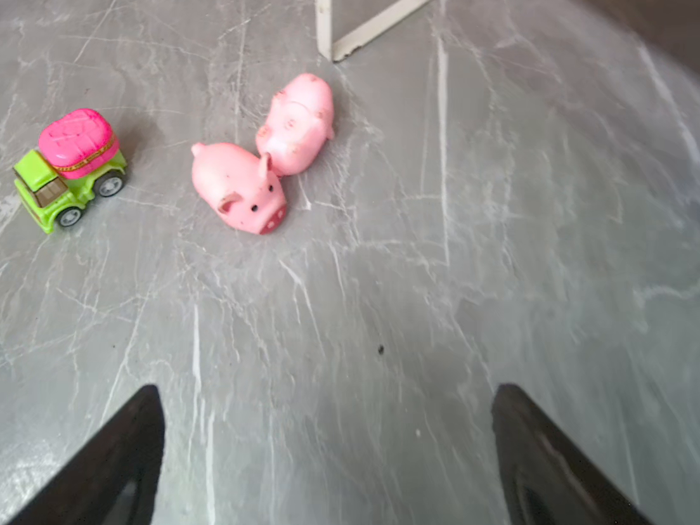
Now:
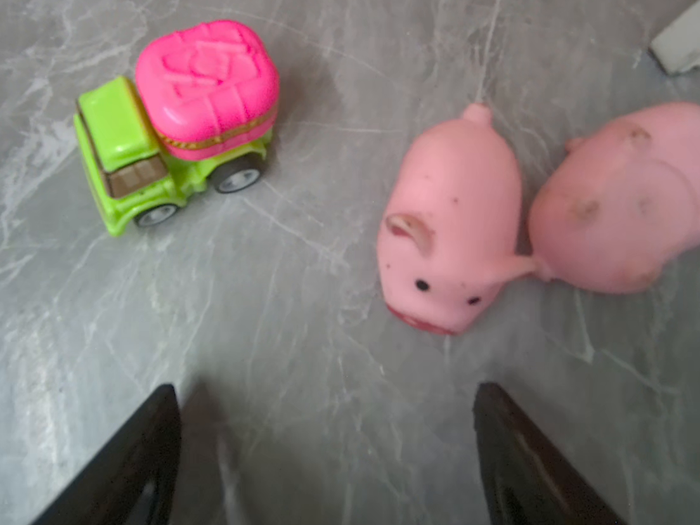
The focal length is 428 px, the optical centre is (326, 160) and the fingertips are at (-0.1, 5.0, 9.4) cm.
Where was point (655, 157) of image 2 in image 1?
[289, 100]
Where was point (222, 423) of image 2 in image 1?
[125, 302]
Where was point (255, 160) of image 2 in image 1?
[117, 173]
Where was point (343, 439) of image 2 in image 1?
[189, 286]
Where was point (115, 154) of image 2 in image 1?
[36, 182]
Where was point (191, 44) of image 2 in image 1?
[61, 123]
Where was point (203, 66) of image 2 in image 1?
[69, 130]
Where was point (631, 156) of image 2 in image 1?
[280, 104]
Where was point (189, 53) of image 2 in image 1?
[61, 127]
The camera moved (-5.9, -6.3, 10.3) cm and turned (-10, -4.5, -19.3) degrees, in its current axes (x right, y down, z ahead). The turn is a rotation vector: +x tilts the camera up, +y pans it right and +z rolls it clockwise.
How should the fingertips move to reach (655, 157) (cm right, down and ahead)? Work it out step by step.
Same point in image 1: (289, 100)
Lens distortion: small
Corrected for the turn = (289, 100) rotated by (10, 4.5, 19.3) degrees = (357, 19)
Disparity in x = 357 - 655 = -298 px
Pixels from centre = 357 - 326 = 31 px
Depth = (focal length · move right - pixels from centre · move ahead) / disparity = (428 · (-5.9) - 31 · 10.3) / (-298) = (-2525.2 - 319.3) / (-298) = -2844.5 / (-298) = 9.5 cm
Right of the camera = (x - centre x) · depth / focal length = (655 - 326) · 9.5 / 428 = 7.3 cm
Down from the camera = (y - centre y) · depth / focal length = (157 - 160) · 9.5 / 428 = -0.1 cm
From the fingertips = (right, down, depth) - fingertips = (7.3, -0.1, 9.5) - (-0.1, 5.0, 9.4) = (7.4, -5.1, 0.1) cm
If I closed now, would that point be between the fingertips? no
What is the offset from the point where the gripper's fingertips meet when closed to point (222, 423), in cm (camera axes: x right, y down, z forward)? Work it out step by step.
Same point in image 1: (125, 302)
Lens distortion: small
Corrected for the turn = (125, 302) rotated by (10, 4.5, 19.3) degrees = (148, 157)
Disparity in y = 157 - 423 = -266 px
Pixels from centre = 157 - 160 = -3 px
Depth = (focal length · move down - pixels from centre · move ahead) / disparity = (428 · (-6.3) - (-3) · 10.3) / (-266) = (-2696.4 - (-30.9)) / (-266) = -2665.5 / (-266) = 10.0 cm
Right of the camera ≈ -2.4 cm
Down from the camera ≈ 5.8 cm
From the fingertips = (right, down, depth) - fingertips = (-2.4, 5.8, 10.0) - (-0.1, 5.0, 9.4) = (-2.3, 0.8, 0.6) cm
If I closed now, would that point be between the fingertips? maybe
